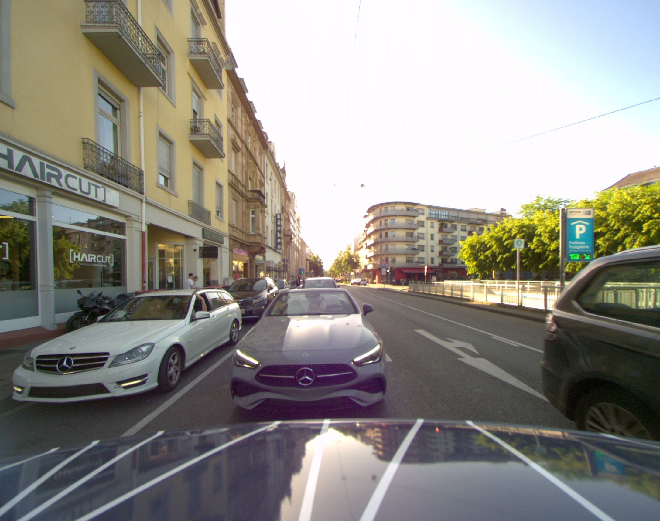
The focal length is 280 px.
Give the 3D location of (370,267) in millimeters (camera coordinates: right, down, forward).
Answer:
(9597, 1735, 66234)

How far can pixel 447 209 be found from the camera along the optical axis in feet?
223

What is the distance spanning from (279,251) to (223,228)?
2115cm

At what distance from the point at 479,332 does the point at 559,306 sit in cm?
619

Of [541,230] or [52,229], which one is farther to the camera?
[541,230]

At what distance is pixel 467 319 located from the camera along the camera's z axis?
1098 centimetres

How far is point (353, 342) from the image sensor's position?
3364 mm

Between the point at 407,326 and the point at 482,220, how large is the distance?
74591mm

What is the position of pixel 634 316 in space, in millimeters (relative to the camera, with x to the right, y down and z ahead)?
(2122, 392, 1919)

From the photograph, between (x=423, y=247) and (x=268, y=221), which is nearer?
(x=268, y=221)

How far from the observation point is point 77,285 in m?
11.0

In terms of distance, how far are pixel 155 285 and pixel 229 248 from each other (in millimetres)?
6427

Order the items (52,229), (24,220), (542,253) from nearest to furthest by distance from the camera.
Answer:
(24,220) → (52,229) → (542,253)

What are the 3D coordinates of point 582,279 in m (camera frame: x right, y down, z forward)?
(2.26, 0.17, 2.49)

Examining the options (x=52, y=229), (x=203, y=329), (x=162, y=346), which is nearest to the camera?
(x=162, y=346)

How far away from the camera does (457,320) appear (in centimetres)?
1043

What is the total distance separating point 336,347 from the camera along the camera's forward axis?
124 inches

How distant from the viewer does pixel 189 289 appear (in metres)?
11.8

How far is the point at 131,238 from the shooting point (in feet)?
31.6

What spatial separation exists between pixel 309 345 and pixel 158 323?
3860 mm

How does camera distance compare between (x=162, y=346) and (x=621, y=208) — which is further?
(x=621, y=208)

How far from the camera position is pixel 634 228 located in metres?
18.1

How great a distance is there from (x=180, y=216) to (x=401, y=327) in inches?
421
